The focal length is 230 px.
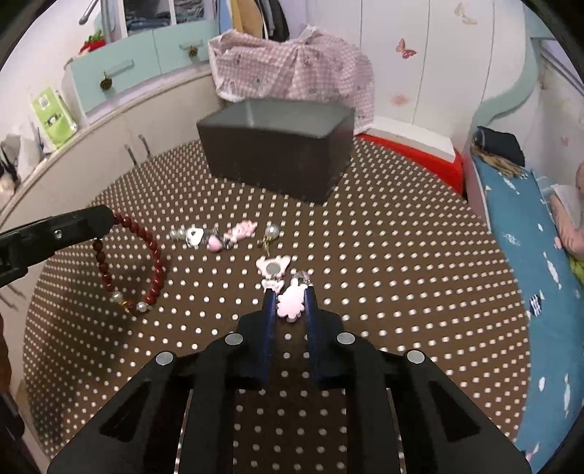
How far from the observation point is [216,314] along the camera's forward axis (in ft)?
0.471

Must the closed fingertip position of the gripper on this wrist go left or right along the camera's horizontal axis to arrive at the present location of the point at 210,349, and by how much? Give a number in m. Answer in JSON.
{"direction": "left", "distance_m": 0.029}

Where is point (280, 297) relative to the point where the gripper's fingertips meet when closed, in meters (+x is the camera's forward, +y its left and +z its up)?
(0.008, 0.005, 0.003)

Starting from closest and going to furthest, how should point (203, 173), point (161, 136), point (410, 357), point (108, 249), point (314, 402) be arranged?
point (410, 357) → point (314, 402) → point (108, 249) → point (203, 173) → point (161, 136)

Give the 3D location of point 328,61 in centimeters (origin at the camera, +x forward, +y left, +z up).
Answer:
(69.9, -17.1, 75.4)

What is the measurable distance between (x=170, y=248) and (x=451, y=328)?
235 millimetres

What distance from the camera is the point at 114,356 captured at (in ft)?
0.389

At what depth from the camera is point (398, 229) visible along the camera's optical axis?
0.181 meters

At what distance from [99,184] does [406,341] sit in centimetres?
92.2

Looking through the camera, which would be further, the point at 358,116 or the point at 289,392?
the point at 358,116

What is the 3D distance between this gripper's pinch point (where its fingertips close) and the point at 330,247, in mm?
64

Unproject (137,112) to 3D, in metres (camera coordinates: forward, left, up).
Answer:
(0.596, 0.558, 0.489)

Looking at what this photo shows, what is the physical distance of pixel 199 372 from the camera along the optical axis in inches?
2.36

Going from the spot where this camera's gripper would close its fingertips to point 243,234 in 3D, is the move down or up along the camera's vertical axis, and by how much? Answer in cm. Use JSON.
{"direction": "up", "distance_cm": 4.4}

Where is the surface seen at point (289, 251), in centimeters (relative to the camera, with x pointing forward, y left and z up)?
(17.4, -0.2, -0.6)

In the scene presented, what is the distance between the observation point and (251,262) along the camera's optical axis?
170mm

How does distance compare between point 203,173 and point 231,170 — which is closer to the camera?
point 231,170

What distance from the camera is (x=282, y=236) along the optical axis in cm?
18.3

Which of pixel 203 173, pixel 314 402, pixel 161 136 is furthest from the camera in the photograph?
pixel 161 136

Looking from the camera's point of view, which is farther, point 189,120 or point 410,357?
point 189,120

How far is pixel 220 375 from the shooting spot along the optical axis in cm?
6.0

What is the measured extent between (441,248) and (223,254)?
18.6 cm

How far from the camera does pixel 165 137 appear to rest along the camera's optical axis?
29.96 inches

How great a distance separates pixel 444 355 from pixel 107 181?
3.144 feet

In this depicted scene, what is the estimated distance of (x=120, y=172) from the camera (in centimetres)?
64.4

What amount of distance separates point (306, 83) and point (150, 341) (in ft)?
2.824

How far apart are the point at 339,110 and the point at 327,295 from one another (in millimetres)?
192
